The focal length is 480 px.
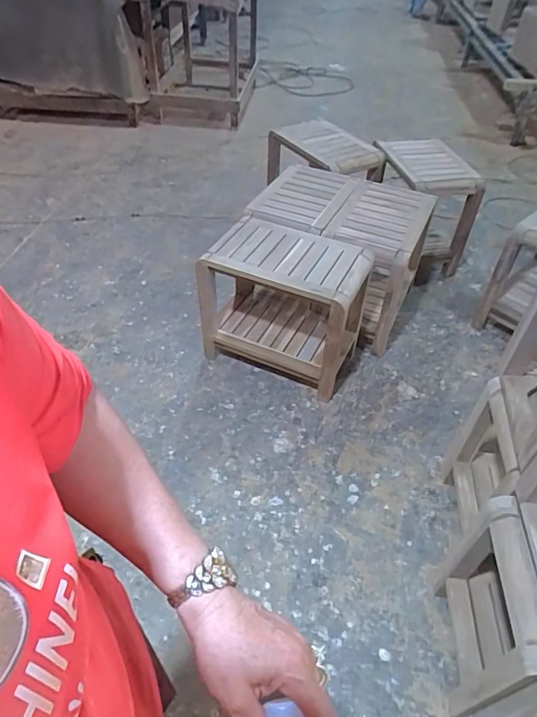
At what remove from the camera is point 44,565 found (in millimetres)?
212

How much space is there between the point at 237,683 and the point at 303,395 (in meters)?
1.36

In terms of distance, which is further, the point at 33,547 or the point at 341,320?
the point at 341,320

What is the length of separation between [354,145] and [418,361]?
1.01 metres

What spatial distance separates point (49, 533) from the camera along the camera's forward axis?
223 mm

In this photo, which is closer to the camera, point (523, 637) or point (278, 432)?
point (523, 637)

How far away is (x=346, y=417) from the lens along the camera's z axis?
1.60 metres

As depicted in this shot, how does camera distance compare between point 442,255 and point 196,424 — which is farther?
point 442,255

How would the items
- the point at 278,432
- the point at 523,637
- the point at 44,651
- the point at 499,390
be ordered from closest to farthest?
the point at 44,651 → the point at 523,637 → the point at 499,390 → the point at 278,432

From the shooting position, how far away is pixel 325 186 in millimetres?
1829

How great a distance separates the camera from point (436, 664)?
3.665 feet

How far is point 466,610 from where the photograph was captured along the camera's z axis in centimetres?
108.7

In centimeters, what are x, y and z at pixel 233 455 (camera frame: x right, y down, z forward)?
(-11.0, 30.6, 151.2)

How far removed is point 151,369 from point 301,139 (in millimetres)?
1274

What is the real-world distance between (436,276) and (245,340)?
3.277ft

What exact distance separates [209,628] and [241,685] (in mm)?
43

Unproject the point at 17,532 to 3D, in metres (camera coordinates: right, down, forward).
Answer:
(-0.111, 0.077, 0.211)

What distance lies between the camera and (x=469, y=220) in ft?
6.49

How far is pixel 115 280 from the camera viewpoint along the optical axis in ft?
7.06

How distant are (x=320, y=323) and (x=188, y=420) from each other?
590 millimetres

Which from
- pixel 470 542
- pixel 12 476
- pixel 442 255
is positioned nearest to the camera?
pixel 12 476

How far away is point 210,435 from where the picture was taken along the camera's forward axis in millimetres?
1567

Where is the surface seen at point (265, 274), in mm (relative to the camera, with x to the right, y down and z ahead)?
(-8, -255, 1444)
